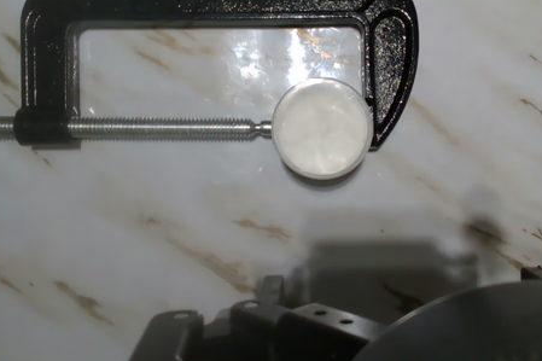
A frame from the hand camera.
(1) Is the round whitish plastic lid located at column 324, row 118's width under 3 in? (yes/no)
Solution: Yes.
(2) please estimate depth for the round whitish plastic lid located at column 324, row 118
In inches, please.
Solution: I'd say 13.8 in.
